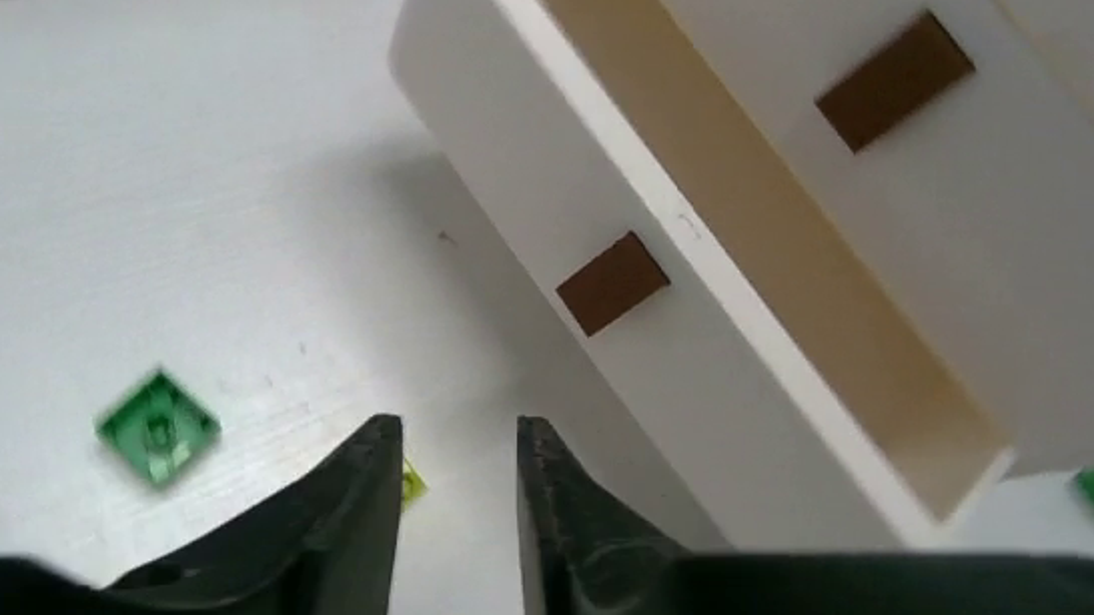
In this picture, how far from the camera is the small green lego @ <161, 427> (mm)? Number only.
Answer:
298
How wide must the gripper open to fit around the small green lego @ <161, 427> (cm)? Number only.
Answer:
3.5
